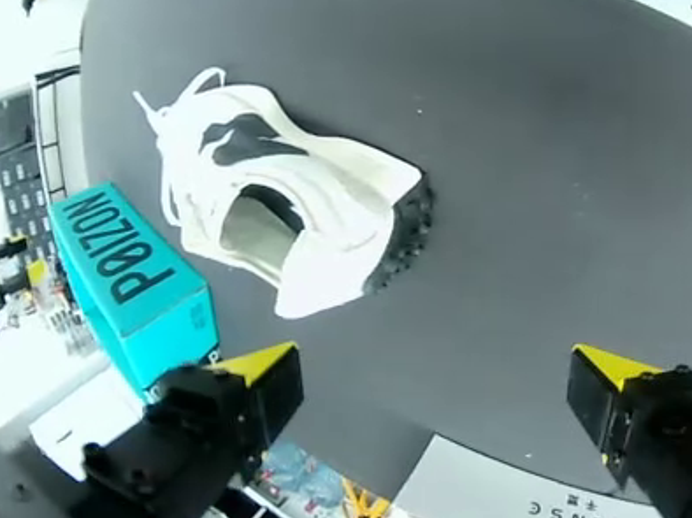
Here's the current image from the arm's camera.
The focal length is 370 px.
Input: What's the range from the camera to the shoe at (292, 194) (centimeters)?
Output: approx. 20.4 centimeters
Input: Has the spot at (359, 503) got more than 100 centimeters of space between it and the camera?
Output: yes
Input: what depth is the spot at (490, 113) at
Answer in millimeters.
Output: approx. 200 millimeters
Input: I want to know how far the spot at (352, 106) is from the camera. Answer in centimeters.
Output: approx. 25.5 centimeters
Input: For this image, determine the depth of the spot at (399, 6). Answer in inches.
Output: approx. 7.9 inches
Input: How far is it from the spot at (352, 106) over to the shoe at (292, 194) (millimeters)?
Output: approx. 97 millimeters
